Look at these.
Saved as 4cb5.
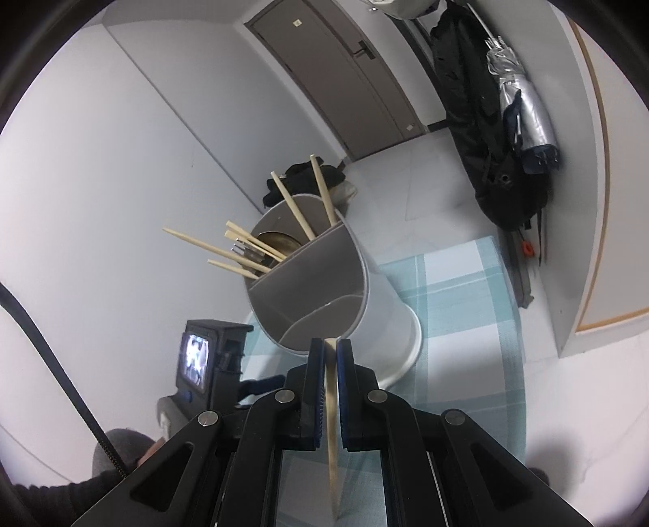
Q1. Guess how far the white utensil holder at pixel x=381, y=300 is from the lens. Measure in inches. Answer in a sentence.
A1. It's about 7.4 in away.

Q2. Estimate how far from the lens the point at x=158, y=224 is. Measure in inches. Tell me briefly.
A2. About 35.2 in from the camera.

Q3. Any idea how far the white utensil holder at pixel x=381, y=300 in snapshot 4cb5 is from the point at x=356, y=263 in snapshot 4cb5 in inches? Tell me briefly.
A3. ~1.6 in

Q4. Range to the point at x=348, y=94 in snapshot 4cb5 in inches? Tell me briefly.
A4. 75.2 in.

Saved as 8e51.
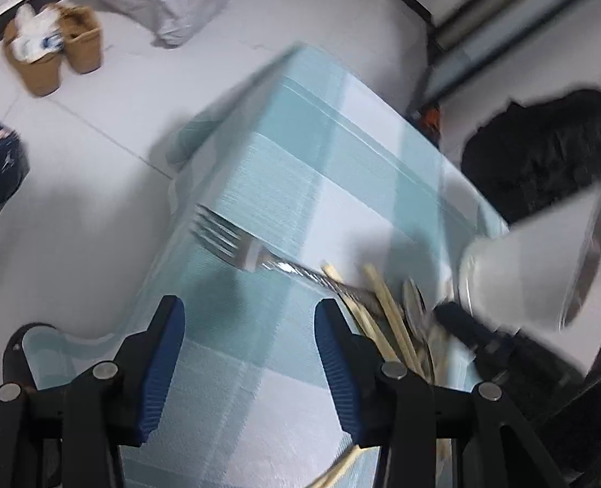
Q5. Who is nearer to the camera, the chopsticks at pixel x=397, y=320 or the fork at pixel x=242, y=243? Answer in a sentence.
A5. The nearer one is the fork.

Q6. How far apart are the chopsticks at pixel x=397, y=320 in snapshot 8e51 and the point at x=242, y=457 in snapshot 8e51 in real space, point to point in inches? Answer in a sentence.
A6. My estimate is 5.6 in.

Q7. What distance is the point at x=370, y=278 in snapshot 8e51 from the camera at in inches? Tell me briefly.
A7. 9.6 in.

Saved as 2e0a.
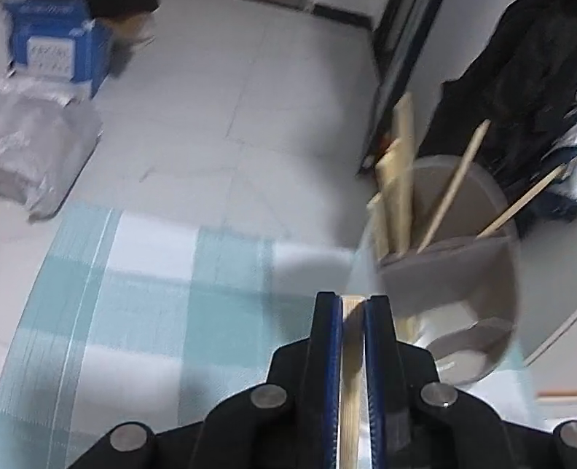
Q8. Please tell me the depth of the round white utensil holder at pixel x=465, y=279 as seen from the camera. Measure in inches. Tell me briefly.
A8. Somewhere near 11.2 in.

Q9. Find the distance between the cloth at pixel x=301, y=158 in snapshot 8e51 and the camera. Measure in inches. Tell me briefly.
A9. Roughly 9.3 in from the viewpoint.

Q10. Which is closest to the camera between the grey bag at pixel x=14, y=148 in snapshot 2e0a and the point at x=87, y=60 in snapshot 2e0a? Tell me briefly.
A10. Looks like the grey bag at pixel x=14, y=148 in snapshot 2e0a.

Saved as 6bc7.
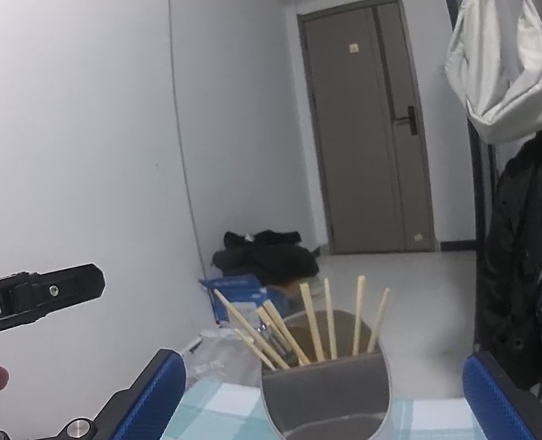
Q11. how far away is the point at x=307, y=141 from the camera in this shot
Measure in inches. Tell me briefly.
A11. 106.0 in from the camera.

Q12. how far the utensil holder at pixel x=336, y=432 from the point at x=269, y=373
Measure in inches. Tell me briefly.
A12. roughly 3.1 in

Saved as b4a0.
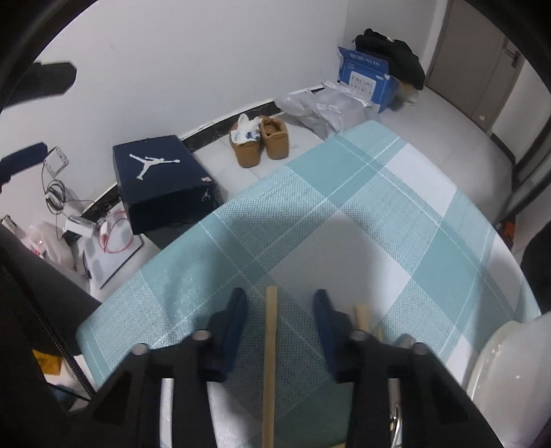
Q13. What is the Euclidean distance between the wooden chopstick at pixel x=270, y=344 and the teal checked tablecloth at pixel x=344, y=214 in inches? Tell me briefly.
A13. Somewhere around 4.0 in.

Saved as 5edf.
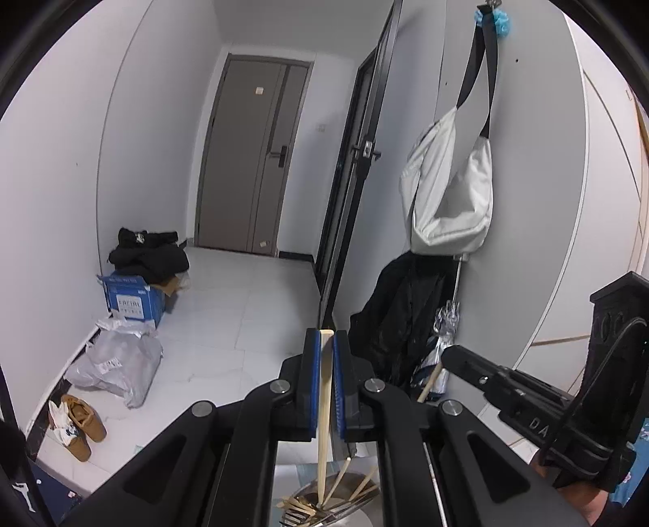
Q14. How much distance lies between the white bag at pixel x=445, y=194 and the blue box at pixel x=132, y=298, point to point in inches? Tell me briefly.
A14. Somewhere around 52.1 in.

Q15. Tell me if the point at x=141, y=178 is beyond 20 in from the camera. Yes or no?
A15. yes

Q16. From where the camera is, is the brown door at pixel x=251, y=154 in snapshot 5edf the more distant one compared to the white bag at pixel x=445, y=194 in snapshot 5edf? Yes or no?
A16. yes

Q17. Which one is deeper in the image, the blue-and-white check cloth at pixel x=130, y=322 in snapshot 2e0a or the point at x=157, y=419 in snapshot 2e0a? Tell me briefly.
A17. the blue-and-white check cloth at pixel x=130, y=322 in snapshot 2e0a

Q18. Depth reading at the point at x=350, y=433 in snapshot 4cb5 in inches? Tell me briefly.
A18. Approximately 2.6 in.

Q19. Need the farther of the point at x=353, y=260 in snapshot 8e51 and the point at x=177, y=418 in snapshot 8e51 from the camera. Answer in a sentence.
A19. The more distant is the point at x=353, y=260 in snapshot 8e51.

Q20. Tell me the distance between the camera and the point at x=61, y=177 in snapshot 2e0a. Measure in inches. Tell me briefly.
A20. About 35.1 in from the camera.

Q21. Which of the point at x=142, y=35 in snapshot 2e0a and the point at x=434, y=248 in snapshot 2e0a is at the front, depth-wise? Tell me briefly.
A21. The point at x=434, y=248 in snapshot 2e0a, it seems.

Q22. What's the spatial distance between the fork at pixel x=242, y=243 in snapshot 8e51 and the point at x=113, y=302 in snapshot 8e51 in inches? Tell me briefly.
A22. Somewhere around 16.9 in.

